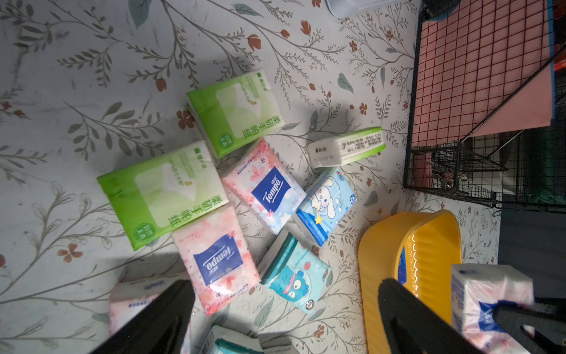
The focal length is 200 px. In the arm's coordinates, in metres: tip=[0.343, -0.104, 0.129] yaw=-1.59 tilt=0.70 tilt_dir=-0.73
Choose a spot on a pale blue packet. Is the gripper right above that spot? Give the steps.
Pale blue packet: at (331, 198)
Spot straight below the gripper: (234, 244)
Gap right in the picture: about 0.108 m
Gap up in the picture: about 0.034 m
Picture right, in the arm's axes = (cos(yaw), sin(yaw)) = (cos(-1.59), sin(-1.59)) = (-0.019, -1.000)
Picture up, in the arm's axes = (-sin(yaw), cos(yaw)) = (1.000, -0.019)
Move = gap right * picture right + gap up * picture up = 0.108 * (-0.019, -1.000) + 0.034 * (1.000, -0.019) = (0.032, -0.109) m
New position = tip + move = (0.343, -0.104) + (0.032, -0.109) = (0.375, -0.213) m
Length of the move = sqrt(0.032^2 + (-0.109)^2) = 0.114 m
Lined up (within 0.02 m)? 0.114 >= 0.02, so no
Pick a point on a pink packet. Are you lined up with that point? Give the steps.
Pink packet: at (209, 240)
Spot straight below the gripper: (234, 244)
Gap right in the picture: about -0.020 m
Gap up in the picture: about 0.006 m
Picture right, in the arm's axes = (cos(yaw), sin(yaw)) = (cos(-1.59), sin(-1.59)) = (-0.019, -1.000)
Picture up, in the arm's axes = (-sin(yaw), cos(yaw)) = (1.000, -0.019)
Move = gap right * picture right + gap up * picture up = -0.020 * (-0.019, -1.000) + 0.006 * (1.000, -0.019) = (0.006, 0.020) m
New position = tip + move = (0.343, -0.104) + (0.006, 0.020) = (0.349, -0.084) m
Length of the move = sqrt(0.006^2 + 0.020^2) = 0.021 m
Lined up (within 0.02 m)? 0.021 >= 0.02, so no
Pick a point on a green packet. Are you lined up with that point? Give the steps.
Green packet: at (162, 192)
Spot straight below the gripper: (234, 244)
Gap right in the picture: about -0.053 m
Gap up in the picture: about 0.042 m
Picture right, in the arm's axes = (cos(yaw), sin(yaw)) = (cos(-1.59), sin(-1.59)) = (-0.019, -1.000)
Picture up, in the arm's axes = (-sin(yaw), cos(yaw)) = (1.000, -0.019)
Move = gap right * picture right + gap up * picture up = -0.053 * (-0.019, -1.000) + 0.042 * (1.000, -0.019) = (0.043, 0.052) m
New position = tip + move = (0.343, -0.104) + (0.043, 0.052) = (0.386, -0.052) m
Length of the move = sqrt(0.043^2 + 0.052^2) = 0.067 m
Lined up (within 0.02 m)? 0.067 >= 0.02, so no
